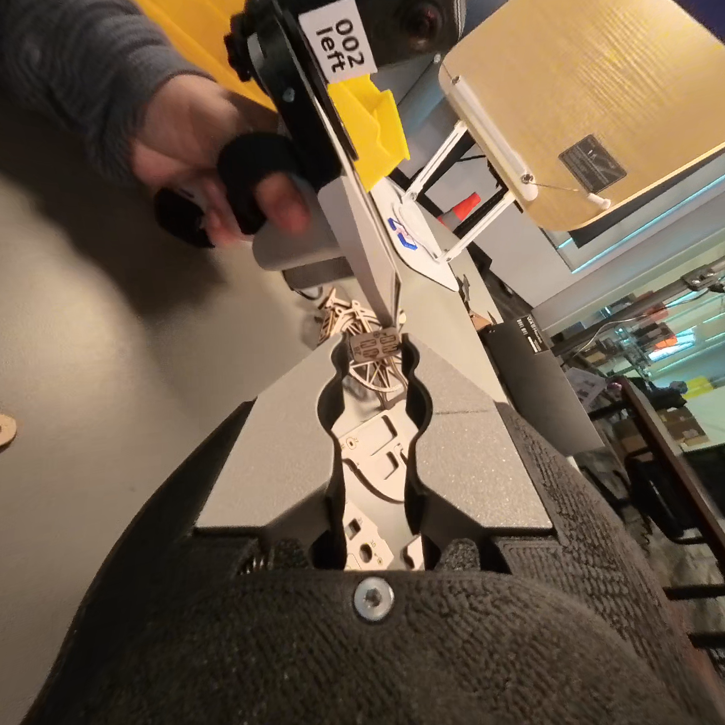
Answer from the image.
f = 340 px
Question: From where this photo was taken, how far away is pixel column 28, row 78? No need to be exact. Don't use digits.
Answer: Six inches

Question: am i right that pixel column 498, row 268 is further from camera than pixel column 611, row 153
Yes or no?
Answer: Yes

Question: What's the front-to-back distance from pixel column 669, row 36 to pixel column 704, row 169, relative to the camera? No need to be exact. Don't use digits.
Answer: One hundred twenty-eight inches

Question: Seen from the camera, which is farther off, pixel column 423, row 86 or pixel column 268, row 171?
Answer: Pixel column 423, row 86

